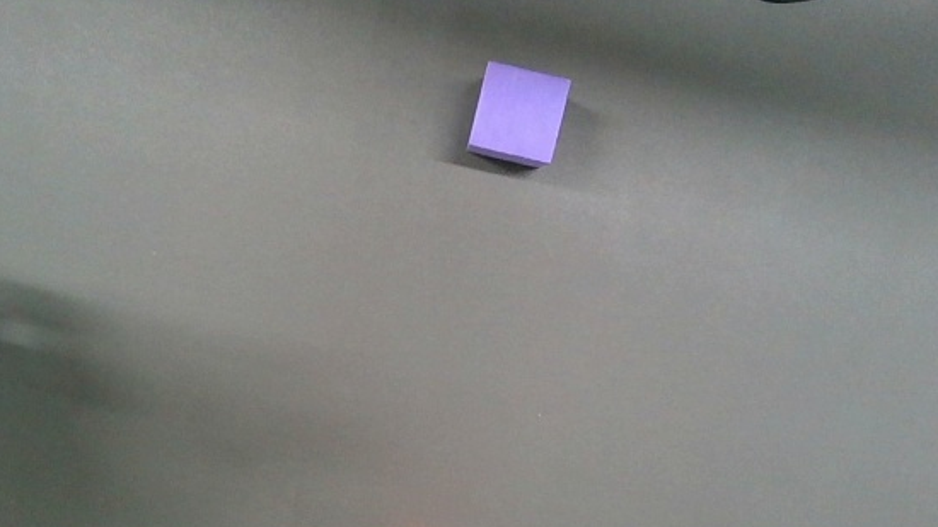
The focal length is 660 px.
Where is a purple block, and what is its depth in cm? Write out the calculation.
Location: (522, 101)
Opposite edges: (508, 159), (529, 69)
Size in the image = sqrt((529 - 508)**2 + (159 - 69)**2) = 92 px
Real size ~ 6.5 cm
Distance = focal length * real size / size in the image = 660 * 6.5 / 92 = 46.6 cm
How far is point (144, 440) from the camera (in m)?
0.589
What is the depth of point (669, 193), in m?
0.544
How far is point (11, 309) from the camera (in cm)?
57.0
